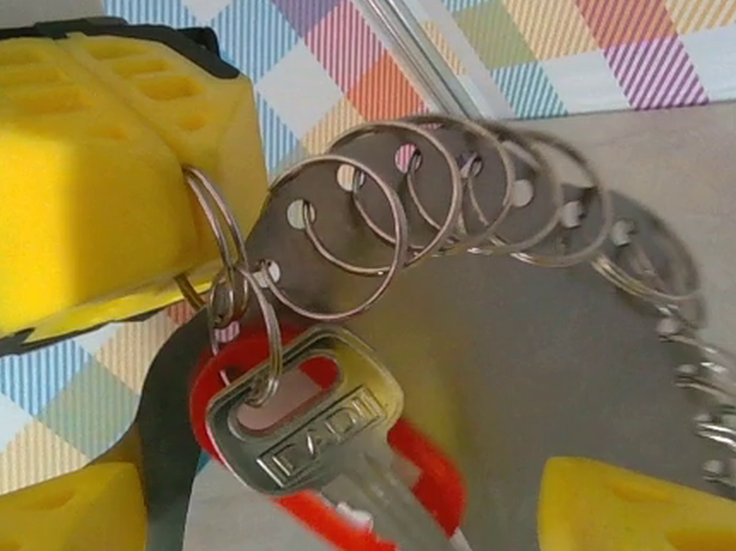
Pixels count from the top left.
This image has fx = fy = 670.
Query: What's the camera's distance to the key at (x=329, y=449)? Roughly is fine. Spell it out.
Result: Ten centimetres.
